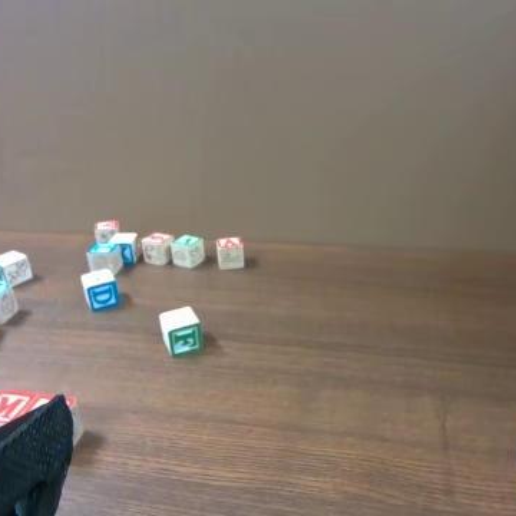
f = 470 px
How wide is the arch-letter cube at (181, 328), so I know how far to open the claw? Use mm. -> I'd estimate 31 millimeters.
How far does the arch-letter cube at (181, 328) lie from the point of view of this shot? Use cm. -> Approximately 40.8 centimeters.
